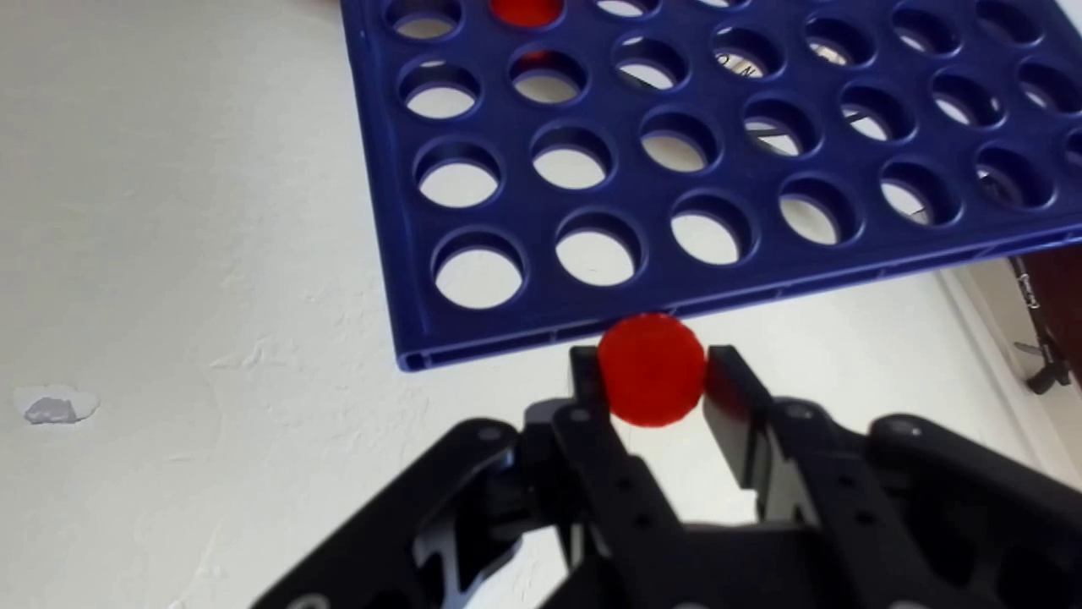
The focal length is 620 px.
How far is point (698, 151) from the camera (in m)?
0.198
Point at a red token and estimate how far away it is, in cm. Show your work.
Location: (652, 356)
Opposite edges: (643, 314), (665, 425)
Size in pixels = √((665 - 643)² + (425 - 314)²) = 113 px
True size ≈ 2.9 cm
Depth = focal length × true size / size in pixels = 620 × 2.9 / 113 = 15.9 cm
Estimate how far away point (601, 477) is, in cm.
9.8
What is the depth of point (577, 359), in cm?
15.3
